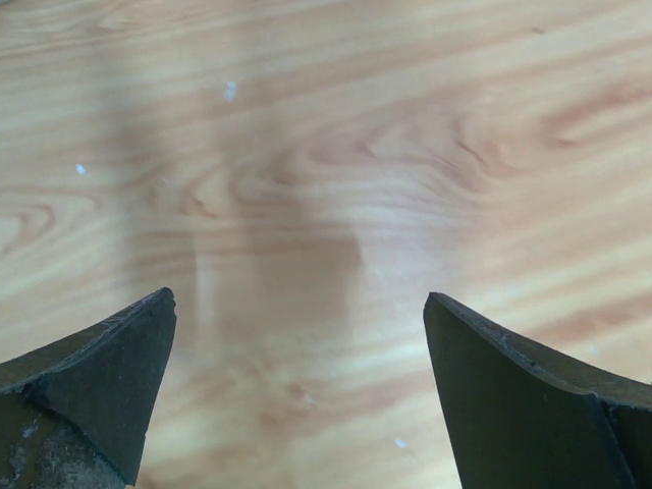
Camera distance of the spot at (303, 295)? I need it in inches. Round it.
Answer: Close to 7 in.
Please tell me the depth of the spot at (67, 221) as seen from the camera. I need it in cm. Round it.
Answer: The depth is 16 cm.
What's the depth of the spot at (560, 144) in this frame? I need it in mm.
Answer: Estimated at 195 mm.
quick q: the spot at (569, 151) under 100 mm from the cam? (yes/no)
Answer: No
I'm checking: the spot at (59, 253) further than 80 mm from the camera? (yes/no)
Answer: Yes
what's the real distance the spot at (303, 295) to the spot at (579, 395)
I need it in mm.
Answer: 127 mm
